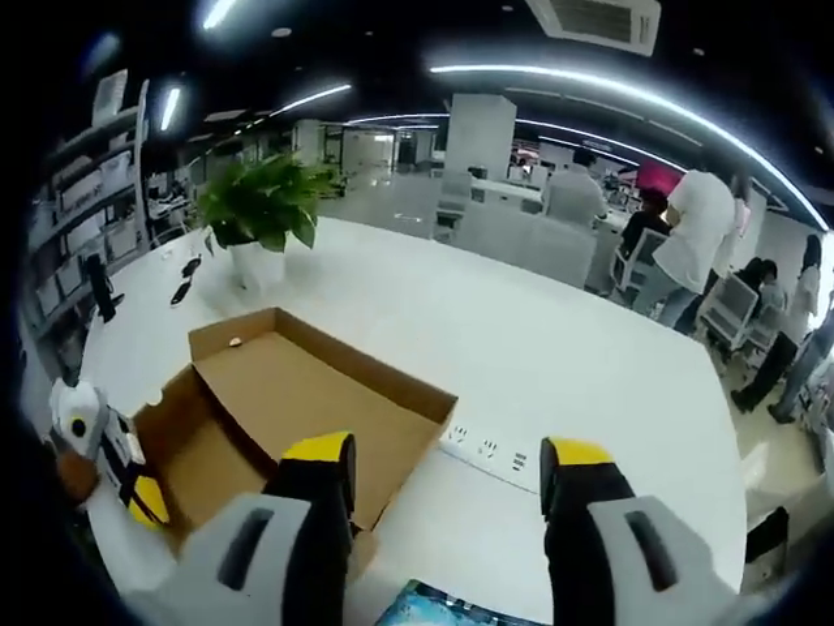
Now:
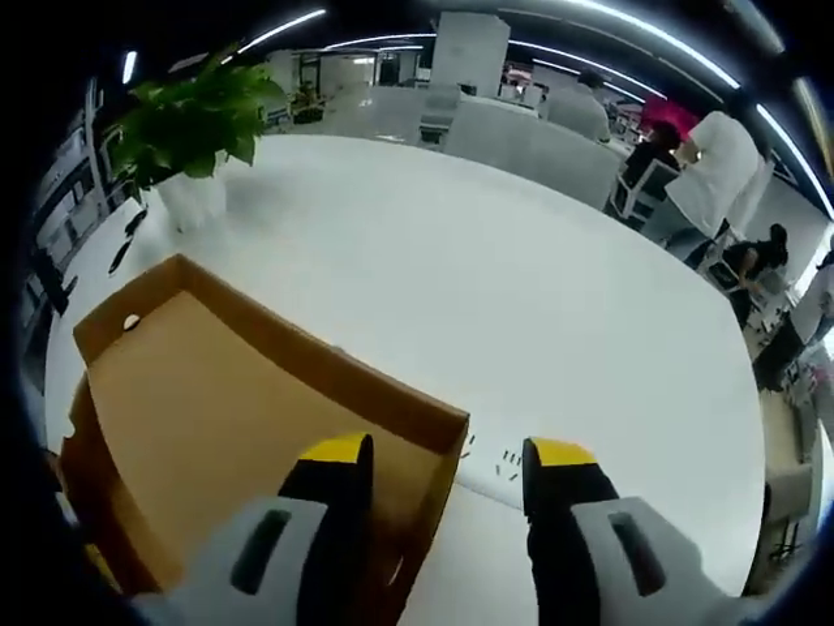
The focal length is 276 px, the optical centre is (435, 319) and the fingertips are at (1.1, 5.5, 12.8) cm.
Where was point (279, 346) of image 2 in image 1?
[352, 364]
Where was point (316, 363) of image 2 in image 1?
[376, 373]
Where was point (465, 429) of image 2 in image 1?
[454, 407]
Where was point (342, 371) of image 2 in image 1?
[393, 377]
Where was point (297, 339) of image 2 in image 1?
[366, 360]
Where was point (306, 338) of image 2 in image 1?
[371, 359]
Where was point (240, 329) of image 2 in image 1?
[321, 356]
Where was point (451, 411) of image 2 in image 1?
[448, 395]
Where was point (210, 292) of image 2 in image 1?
[299, 335]
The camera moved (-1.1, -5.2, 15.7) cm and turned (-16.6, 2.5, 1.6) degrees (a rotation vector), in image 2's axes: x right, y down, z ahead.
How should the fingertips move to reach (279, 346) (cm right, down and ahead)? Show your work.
Match in image 1: (352, 364)
Lens distortion: too large to triangulate
Depth ≈ 16.7 cm
Right of the camera ≈ -10.7 cm
Down from the camera ≈ 1.9 cm
From the fingertips = (right, down, depth) − fingertips = (-10.7, 1.9, 16.7) − (1.1, 5.5, 12.8) = (-11.8, -3.6, 3.9) cm
If I closed now, would that point be between the fingertips? no
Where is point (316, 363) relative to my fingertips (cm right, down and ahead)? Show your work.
Match in image 1: (376, 373)
Lens distortion: small
With the camera's turn undone = (376, 373) rotated by (16.6, -2.5, -1.6) degrees = (365, 294)
Parallax in y = 294 − 363 = -69 px
Pixels from centre = 294 − 319 = -25 px
Depth = (focal length × move down − pixels from centre × move ahead) ÷ parallax = (276 × (-5.2) − (-25) × 15.7) ÷ (-69) = (-1435.2 − (-392.5)) ÷ (-69) = -1042.7 ÷ (-69) = 15.1 cm
Right of the camera ≈ -7.1 cm
Down from the camera ≈ 2.6 cm
From the fingertips = (right, down, depth) − fingertips = (-7.1, 2.6, 15.1) − (1.1, 5.5, 12.8) = (-8.2, -2.9, 2.3) cm
If I closed now, would that point be between the fingertips? no
